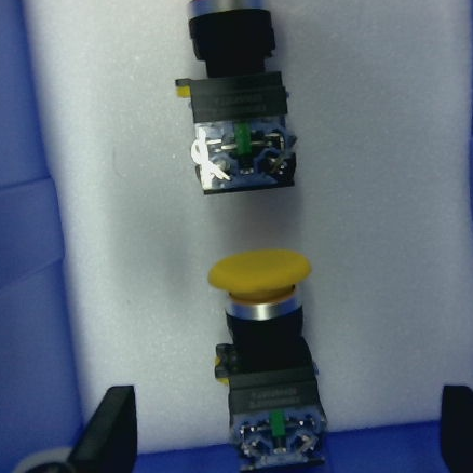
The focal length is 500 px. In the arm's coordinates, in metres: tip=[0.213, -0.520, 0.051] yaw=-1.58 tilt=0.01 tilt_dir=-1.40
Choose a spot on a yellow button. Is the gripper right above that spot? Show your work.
Yellow button: pixel (264, 354)
Going straight down, the gripper lands at: (288, 368)
Error right in the picture ≈ -0.009 m
Error up in the picture ≈ 0.005 m
Picture right, in the arm's axes = (cos(yaw), sin(yaw)) = (cos(-1.58), sin(-1.58)) = (-0.009, -1.000)
Picture up, in the arm's axes = (-sin(yaw), cos(yaw)) = (1.000, -0.009)
Move = error right × picture right + error up × picture up = -0.009 × (-0.009, -1.000) + 0.005 × (1.000, -0.009) = (0.005, 0.009) m
Target = tip + move = (0.213, -0.520) + (0.005, 0.009) = (0.218, -0.511) m
Length of the move = √(0.005² + 0.009²) = 0.010 m
Lined up (within 0.02 m)? 0.010 < 0.02, so yes
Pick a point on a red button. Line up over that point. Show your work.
Red button: pixel (230, 75)
Going straight down, the gripper lands at: (288, 368)
Error right in the picture ≈ -0.018 m
Error up in the picture ≈ 0.104 m
Picture right, in the arm's axes = (cos(yaw), sin(yaw)) = (cos(-1.58), sin(-1.58)) = (-0.009, -1.000)
Picture up, in the arm's axes = (-sin(yaw), cos(yaw)) = (1.000, -0.009)
Move = error right × picture right + error up × picture up = -0.018 × (-0.009, -1.000) + 0.104 × (1.000, -0.009) = (0.104, 0.017) m
Target = tip + move = (0.213, -0.520) + (0.104, 0.017) = (0.317, -0.503) m
Length of the move = √(0.104² + 0.017²) = 0.105 m
Lined up before the move (within 0.02 m)? 0.105 ≥ 0.02, so no
